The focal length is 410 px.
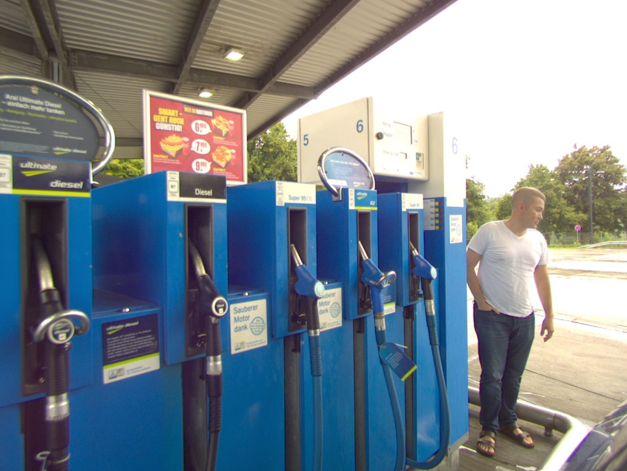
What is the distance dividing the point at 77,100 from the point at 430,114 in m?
1.85

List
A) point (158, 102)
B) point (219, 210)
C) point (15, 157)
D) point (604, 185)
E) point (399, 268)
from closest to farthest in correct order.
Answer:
point (219, 210) → point (158, 102) → point (15, 157) → point (399, 268) → point (604, 185)

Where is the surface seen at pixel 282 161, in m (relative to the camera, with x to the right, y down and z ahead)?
(-0.13, -0.29, 1.64)

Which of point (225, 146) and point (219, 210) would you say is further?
point (225, 146)

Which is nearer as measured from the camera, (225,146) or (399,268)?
(225,146)

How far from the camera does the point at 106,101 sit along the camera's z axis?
971 millimetres

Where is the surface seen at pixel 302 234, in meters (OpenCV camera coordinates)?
(-0.06, 0.00, 2.01)

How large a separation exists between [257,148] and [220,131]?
185 mm

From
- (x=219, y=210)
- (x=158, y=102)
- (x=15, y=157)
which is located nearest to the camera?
(x=219, y=210)

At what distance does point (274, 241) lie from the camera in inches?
78.4

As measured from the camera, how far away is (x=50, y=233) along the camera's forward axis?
1195 mm

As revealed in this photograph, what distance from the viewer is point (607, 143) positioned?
54480 millimetres

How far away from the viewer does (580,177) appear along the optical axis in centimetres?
5722

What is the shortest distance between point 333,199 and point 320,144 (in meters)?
0.52

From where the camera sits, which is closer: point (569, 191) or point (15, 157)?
point (15, 157)

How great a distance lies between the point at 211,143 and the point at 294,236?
611 millimetres

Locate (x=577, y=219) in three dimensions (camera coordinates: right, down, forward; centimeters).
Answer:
(3040, -186, 4989)

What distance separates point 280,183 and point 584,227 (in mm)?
56805

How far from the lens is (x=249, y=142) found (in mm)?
1691

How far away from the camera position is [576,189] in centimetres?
5343

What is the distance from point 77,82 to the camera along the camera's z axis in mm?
960

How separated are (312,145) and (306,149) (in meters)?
0.07

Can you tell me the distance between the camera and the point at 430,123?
236 centimetres
